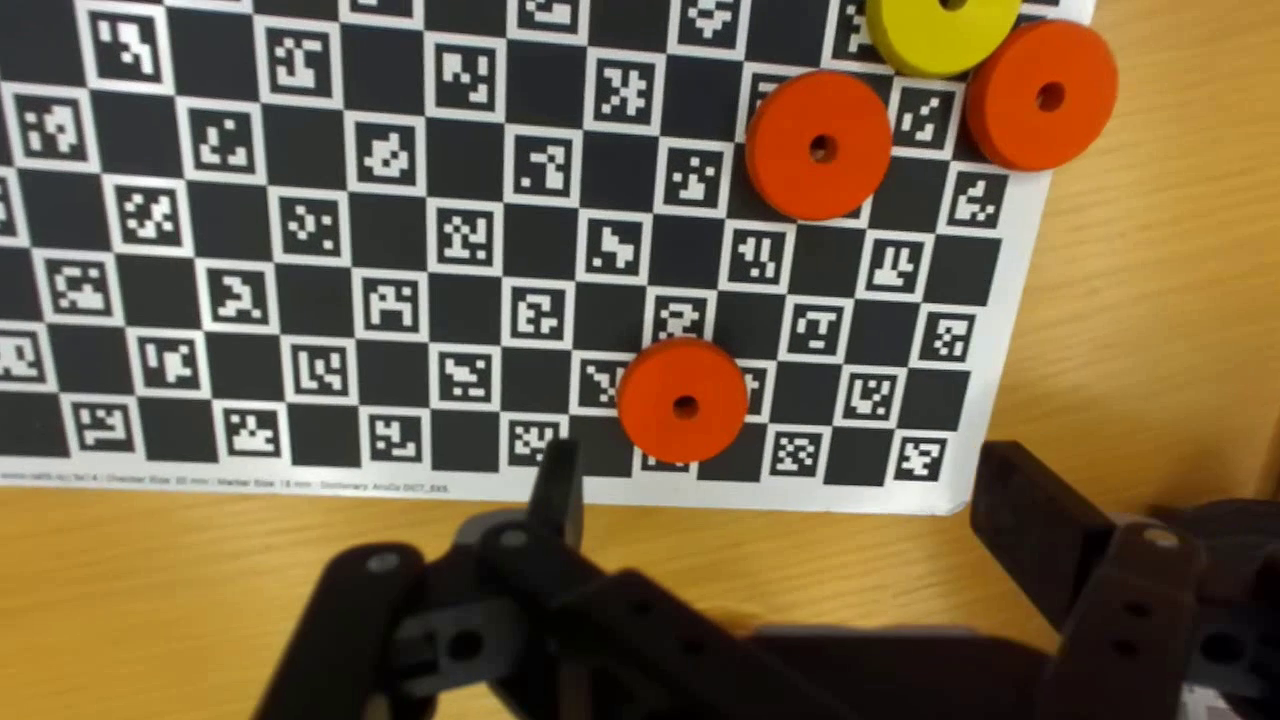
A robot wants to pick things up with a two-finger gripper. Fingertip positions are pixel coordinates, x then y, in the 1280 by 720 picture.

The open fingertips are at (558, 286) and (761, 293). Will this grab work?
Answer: No

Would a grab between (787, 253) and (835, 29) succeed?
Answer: Yes

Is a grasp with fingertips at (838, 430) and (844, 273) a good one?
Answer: No

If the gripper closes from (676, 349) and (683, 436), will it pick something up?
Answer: No

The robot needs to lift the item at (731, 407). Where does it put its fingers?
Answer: [[582, 425], [777, 361]]

